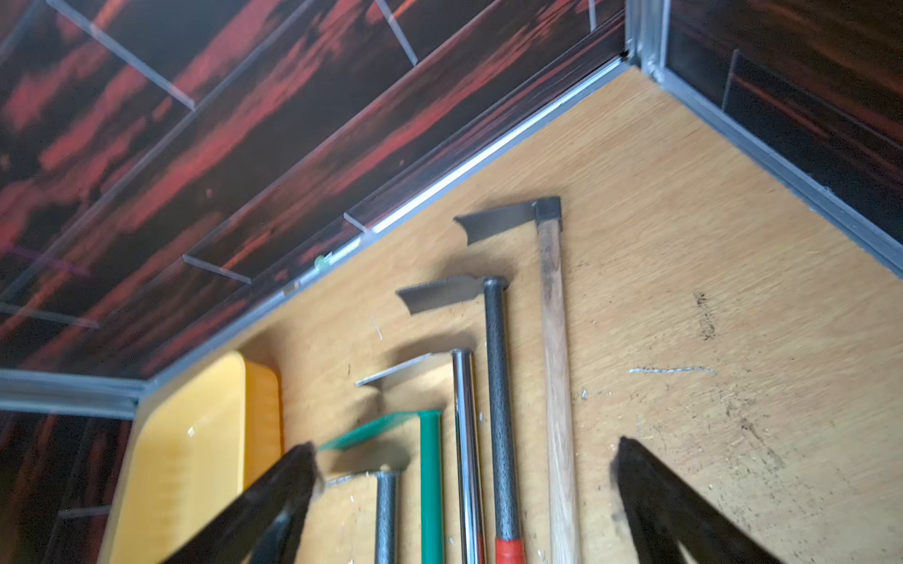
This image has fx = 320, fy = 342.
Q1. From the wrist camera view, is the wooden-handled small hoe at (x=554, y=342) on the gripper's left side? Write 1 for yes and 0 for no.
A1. 0

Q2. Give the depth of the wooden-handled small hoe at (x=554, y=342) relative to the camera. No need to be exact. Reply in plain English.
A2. I'd say 32 cm.

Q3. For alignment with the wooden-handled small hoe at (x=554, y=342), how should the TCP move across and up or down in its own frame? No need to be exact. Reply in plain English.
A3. Shift 10 cm right and 11 cm down.

